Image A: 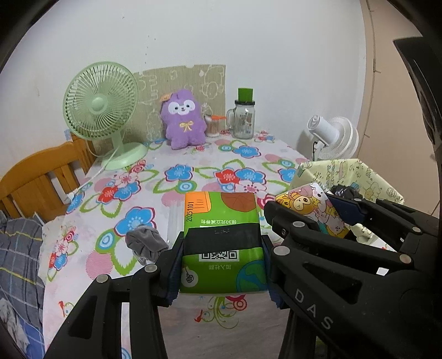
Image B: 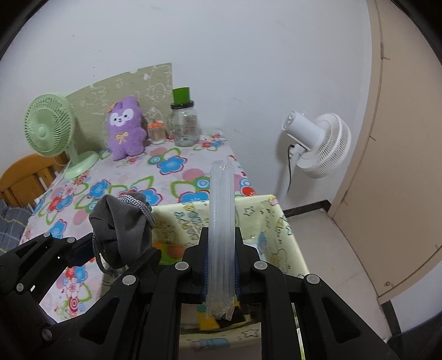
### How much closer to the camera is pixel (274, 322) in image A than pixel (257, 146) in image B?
59 centimeters.

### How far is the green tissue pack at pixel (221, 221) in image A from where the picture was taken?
11 centimeters.

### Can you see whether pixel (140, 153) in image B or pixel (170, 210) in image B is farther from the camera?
Pixel (140, 153) in image B.

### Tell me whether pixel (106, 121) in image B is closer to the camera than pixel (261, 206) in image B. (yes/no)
No.

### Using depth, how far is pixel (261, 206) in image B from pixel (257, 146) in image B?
59 centimeters.

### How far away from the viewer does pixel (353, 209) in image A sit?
10 centimeters.

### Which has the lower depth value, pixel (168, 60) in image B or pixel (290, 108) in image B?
Pixel (168, 60) in image B.

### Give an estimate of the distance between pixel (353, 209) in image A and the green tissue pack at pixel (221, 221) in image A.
10 centimeters.

